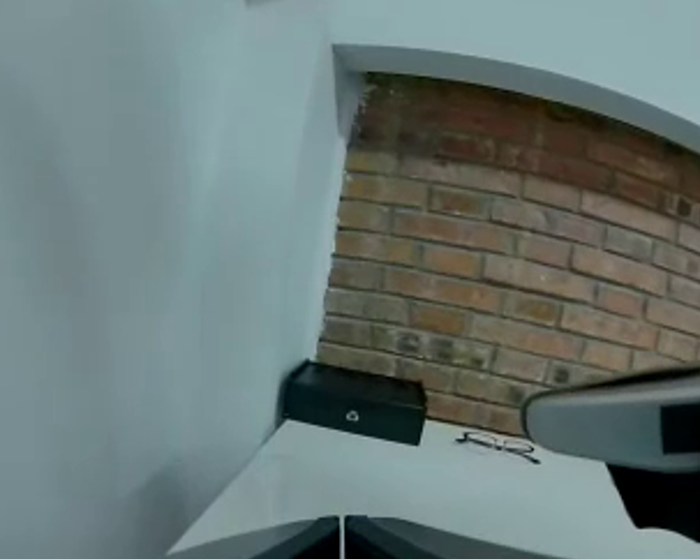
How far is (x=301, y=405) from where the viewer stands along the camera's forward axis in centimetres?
55.9

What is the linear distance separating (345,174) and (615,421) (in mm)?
679

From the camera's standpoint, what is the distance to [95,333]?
343 millimetres

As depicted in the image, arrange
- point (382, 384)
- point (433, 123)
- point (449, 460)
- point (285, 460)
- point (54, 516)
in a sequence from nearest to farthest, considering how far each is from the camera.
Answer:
point (54, 516) → point (285, 460) → point (449, 460) → point (382, 384) → point (433, 123)

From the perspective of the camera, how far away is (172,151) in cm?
44.5

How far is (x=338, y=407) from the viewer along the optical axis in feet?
1.805

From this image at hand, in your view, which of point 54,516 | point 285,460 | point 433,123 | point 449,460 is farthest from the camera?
point 433,123

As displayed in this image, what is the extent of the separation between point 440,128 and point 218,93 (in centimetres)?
41.8

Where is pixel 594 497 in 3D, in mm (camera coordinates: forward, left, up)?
(428, -405, -332)

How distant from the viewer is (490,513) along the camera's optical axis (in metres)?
0.373

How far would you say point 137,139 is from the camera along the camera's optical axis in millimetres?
379

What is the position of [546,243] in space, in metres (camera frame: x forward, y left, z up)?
(0.654, -0.386, 0.081)

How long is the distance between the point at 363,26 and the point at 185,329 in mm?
588

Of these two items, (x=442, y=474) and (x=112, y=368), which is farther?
(x=442, y=474)

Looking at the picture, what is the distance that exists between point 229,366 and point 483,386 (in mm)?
491

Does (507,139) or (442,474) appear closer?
(442,474)

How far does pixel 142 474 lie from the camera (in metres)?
0.419

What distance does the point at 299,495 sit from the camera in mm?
359

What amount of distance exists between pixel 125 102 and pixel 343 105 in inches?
16.96

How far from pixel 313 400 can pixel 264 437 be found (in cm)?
10.5

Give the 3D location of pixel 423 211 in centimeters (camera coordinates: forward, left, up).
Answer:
(69.1, -14.4, 13.6)

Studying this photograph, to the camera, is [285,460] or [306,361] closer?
[285,460]

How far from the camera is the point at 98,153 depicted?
0.325 m
